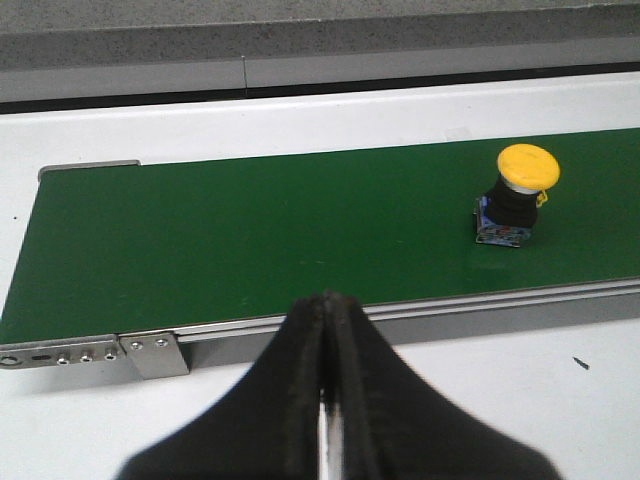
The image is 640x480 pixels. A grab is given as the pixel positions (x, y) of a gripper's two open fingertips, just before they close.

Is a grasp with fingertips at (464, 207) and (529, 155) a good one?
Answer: Yes

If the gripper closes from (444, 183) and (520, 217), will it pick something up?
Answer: No

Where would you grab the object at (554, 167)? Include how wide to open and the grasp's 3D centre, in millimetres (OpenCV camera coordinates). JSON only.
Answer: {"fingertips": [[473, 175], [559, 210]], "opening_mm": 60, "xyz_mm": [132, -17, 336]}

